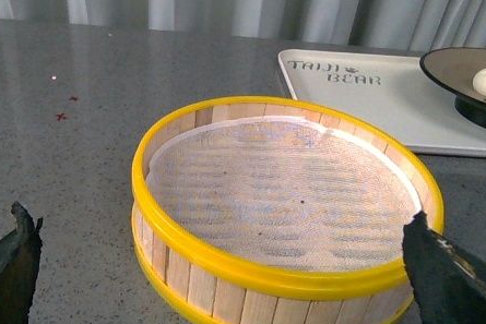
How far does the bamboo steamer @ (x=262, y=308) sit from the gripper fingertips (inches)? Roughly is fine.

Around 7in to the bamboo steamer @ (x=262, y=308).

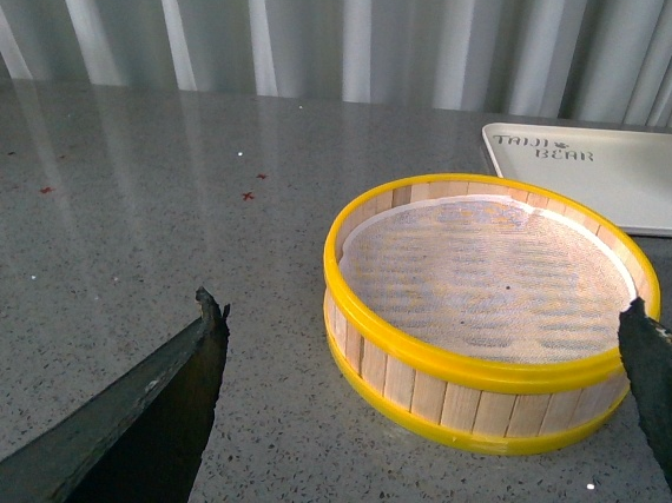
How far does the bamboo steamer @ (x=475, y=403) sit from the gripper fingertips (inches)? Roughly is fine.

Around 6in to the bamboo steamer @ (x=475, y=403).

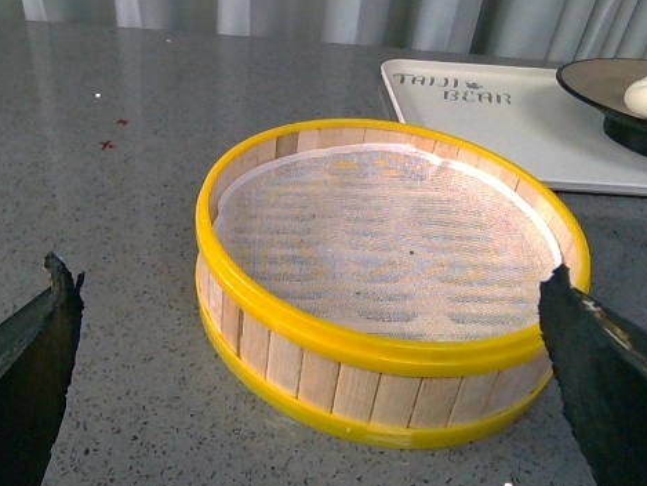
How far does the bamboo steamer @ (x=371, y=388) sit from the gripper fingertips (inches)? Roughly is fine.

Around 6in to the bamboo steamer @ (x=371, y=388).

